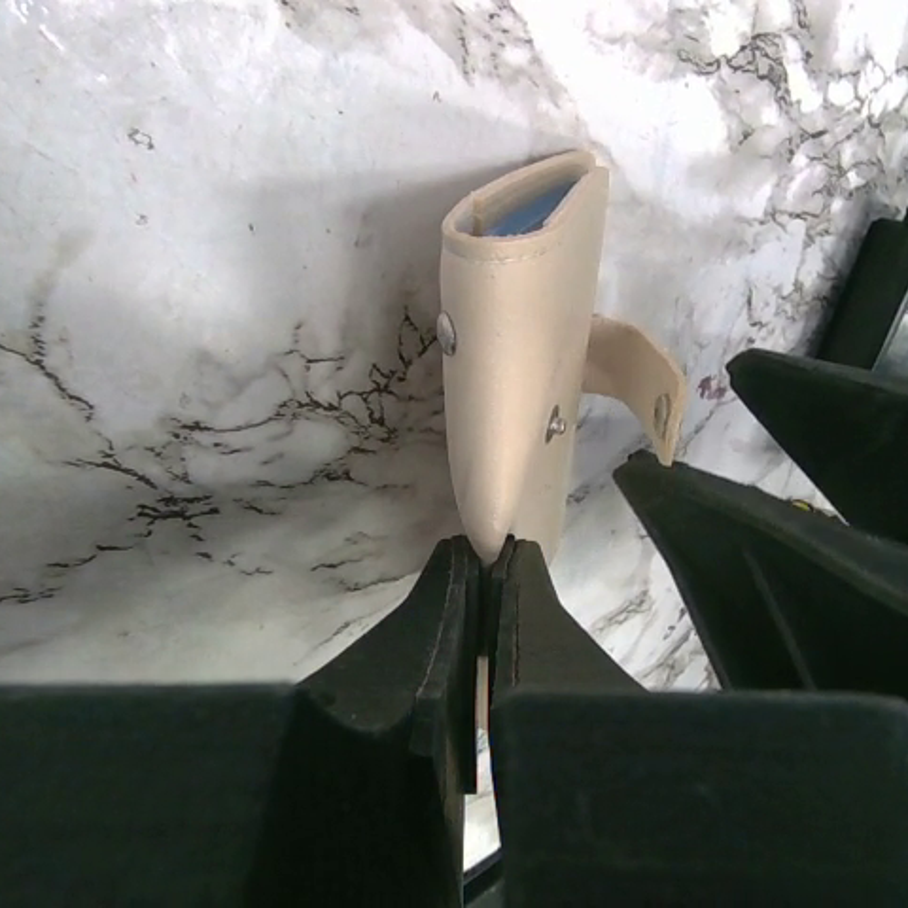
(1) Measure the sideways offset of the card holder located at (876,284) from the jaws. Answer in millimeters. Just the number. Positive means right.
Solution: 157
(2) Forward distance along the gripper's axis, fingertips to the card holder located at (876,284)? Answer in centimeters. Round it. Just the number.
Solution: 18
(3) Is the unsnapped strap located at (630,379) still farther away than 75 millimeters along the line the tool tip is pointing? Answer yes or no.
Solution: No.
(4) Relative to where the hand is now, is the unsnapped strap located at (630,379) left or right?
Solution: right
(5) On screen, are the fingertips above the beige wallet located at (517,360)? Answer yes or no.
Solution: No.
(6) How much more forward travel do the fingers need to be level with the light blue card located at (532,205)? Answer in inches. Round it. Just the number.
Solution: 2
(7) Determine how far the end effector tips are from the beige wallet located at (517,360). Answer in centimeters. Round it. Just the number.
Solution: 5
